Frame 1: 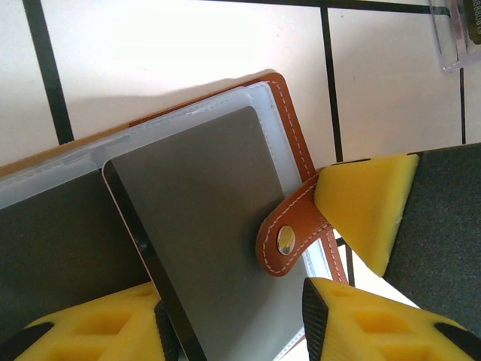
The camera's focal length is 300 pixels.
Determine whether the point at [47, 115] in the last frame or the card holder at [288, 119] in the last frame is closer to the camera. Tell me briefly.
Should be the point at [47, 115] in the last frame.
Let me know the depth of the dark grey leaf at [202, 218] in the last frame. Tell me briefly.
Close to 85 mm.
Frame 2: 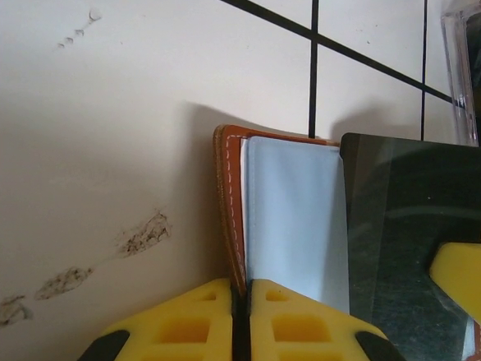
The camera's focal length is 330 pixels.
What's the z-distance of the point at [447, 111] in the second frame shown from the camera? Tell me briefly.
Maybe 210 mm.
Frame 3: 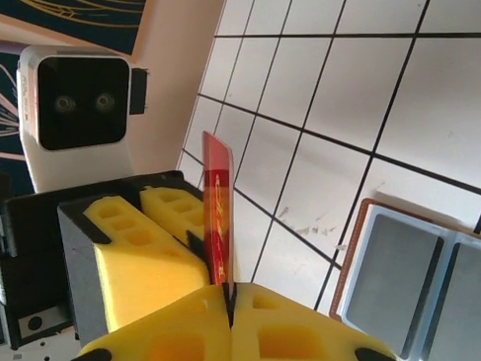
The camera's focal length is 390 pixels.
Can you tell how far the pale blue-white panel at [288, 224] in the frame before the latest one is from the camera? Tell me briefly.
Its depth is about 106 mm.
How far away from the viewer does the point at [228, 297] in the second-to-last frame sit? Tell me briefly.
The depth is 79 mm.
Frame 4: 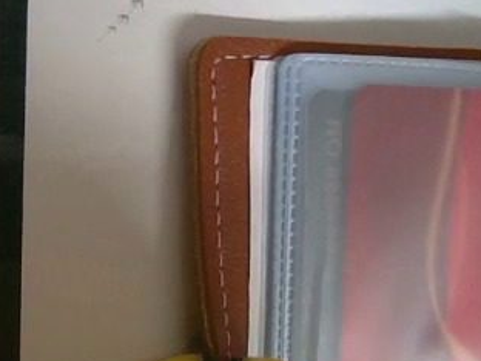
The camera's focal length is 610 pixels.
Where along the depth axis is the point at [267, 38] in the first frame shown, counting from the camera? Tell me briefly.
I'd estimate 107 mm.
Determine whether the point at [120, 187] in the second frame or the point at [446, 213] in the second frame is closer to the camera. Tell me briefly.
The point at [120, 187] in the second frame is the nearer one.
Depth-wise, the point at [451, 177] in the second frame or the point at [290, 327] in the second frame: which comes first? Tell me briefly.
That would be the point at [290, 327] in the second frame.
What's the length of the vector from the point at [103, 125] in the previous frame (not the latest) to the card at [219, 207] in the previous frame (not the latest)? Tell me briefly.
About 113 mm.
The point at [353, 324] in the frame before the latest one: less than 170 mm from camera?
No.
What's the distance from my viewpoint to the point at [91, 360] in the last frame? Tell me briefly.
It's roughly 86 mm from the lens.
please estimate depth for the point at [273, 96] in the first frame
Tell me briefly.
Depth: 102 mm.
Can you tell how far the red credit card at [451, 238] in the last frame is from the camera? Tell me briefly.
The camera is 109 mm from the red credit card at [451, 238] in the last frame.
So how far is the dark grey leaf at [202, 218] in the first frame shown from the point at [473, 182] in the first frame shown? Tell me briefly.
The distance is about 66 mm.
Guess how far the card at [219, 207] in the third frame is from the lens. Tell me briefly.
Estimated at 88 mm.
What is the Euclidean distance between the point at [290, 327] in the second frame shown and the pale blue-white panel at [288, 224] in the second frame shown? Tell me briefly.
Around 39 mm, point to point.
